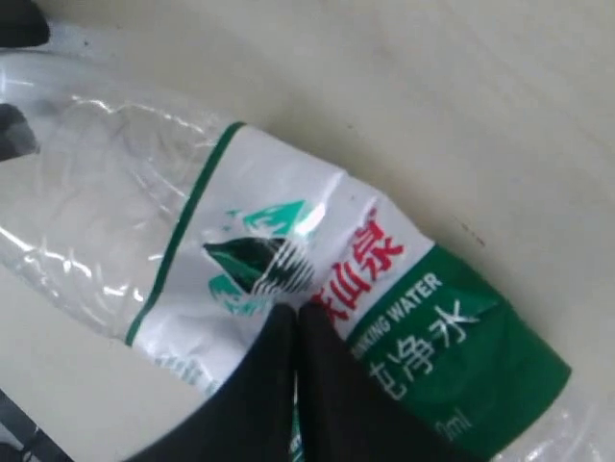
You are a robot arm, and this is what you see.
Which one is less deep in the scene, the point at (449, 366) or the point at (202, 90)? Use a full sentence. Answer: Between the point at (449, 366) and the point at (202, 90), the one more in the foreground is the point at (449, 366).
distance from camera to the label at (384, 279)? No need to be exact. Use a full sentence. Answer: The camera is separated from the label at (384, 279) by 10 cm.
how far the label at (384, 279) from the point at (435, 33)
No need to be exact. Use a full sentence. Answer: distance from the label at (384, 279) to the point at (435, 33) is roughly 5 cm
